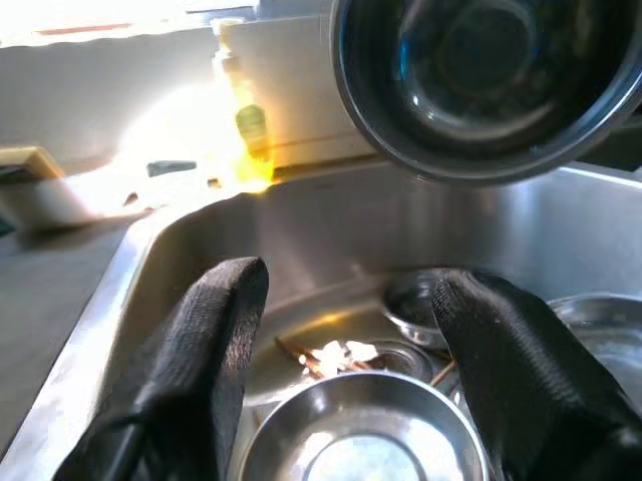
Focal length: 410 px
[request] Give me the depth of point (311, 185). Answer in millimeters.
[reply] 542 mm.
[request] Locate a small steel bowl with one point.
[reply] (362, 432)
[request] What's the range from the camera to point (380, 239) in millimeters?
[reply] 585 mm.
